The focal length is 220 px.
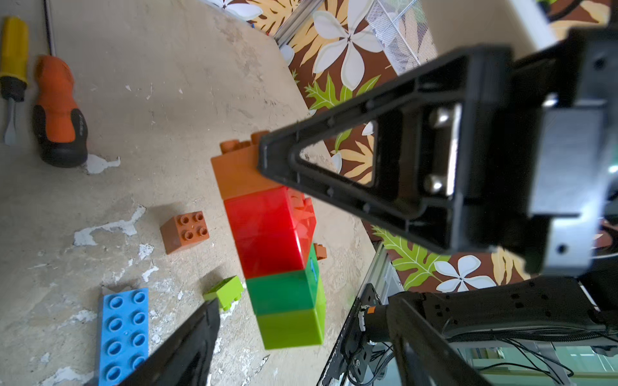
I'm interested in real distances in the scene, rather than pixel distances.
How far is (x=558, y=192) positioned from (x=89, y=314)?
30.0 centimetres

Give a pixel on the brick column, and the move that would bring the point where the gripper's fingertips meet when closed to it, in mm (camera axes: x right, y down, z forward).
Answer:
(271, 240), offset (-17, -28, 5)

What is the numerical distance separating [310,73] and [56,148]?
26.97 inches

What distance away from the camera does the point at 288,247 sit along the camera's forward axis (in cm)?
10.0

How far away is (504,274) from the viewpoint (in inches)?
22.82

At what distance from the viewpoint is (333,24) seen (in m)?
0.667

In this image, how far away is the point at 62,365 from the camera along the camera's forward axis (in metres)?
0.164

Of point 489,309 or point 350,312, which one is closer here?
point 489,309

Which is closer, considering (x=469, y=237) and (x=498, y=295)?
(x=469, y=237)

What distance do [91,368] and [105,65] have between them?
0.994ft

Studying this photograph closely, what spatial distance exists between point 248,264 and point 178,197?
0.221 meters

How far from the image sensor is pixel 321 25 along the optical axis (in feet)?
2.251

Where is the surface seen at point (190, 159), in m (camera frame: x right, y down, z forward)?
(-0.166, -0.040, 0.308)

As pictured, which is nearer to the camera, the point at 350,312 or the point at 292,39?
the point at 350,312

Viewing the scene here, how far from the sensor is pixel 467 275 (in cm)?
62.5

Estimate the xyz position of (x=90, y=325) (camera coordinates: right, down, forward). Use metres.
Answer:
(-0.181, 0.107, 0.182)

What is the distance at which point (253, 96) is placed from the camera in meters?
0.482

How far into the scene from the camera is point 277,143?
0.292 feet
